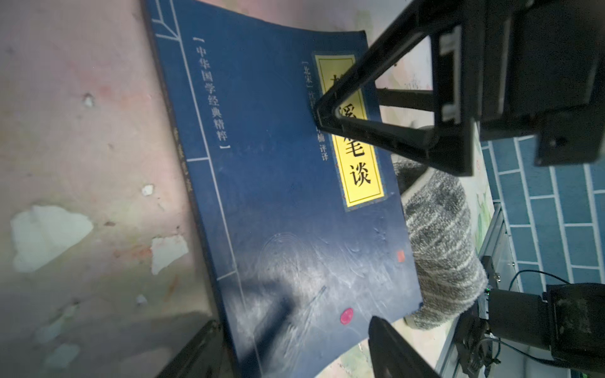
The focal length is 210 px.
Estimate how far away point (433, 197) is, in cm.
16.8
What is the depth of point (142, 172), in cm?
8.5
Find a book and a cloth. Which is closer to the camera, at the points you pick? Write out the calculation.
Book: pixel (295, 212), depth ≈ 11.7 cm
Cloth: pixel (438, 236), depth ≈ 16.6 cm
Depths: 11.7 < 16.6
Closer: book
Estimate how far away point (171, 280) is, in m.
0.09
